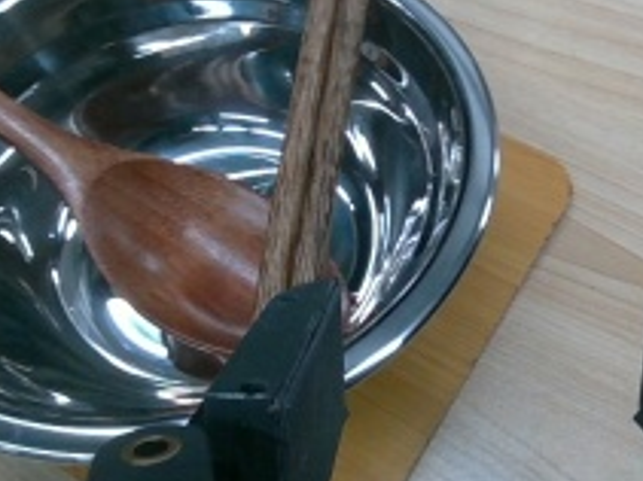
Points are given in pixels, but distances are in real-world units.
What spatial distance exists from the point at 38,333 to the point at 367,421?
74 mm

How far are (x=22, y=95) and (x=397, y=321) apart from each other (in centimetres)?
11.6

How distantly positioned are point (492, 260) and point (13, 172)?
11.8 cm

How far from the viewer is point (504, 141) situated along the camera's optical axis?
0.194m

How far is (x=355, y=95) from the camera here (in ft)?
0.579

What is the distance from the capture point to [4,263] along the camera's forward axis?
0.160 m

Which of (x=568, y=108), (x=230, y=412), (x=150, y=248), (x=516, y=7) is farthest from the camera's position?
(x=516, y=7)

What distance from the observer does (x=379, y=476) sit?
148mm

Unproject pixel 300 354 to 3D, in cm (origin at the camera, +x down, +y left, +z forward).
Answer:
(1.3, 0.2, 7.9)

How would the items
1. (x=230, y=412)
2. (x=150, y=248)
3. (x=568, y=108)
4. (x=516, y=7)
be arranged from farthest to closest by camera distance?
(x=516, y=7)
(x=568, y=108)
(x=150, y=248)
(x=230, y=412)

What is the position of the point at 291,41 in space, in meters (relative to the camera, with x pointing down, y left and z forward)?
(-0.053, 0.007, 0.183)

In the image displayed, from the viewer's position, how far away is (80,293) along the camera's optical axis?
16.8 cm

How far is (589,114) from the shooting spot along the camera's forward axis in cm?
20.2

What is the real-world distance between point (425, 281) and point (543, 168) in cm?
8.6

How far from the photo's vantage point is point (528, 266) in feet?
0.564

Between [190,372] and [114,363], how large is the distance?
1.7 cm

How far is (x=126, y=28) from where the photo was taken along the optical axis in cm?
18.6

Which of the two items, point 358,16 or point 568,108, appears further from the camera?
point 568,108

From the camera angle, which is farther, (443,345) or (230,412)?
(443,345)

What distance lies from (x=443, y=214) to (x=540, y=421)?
60 mm

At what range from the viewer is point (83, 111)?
187 millimetres

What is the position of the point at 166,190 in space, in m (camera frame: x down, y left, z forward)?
(-0.011, 0.035, 0.162)
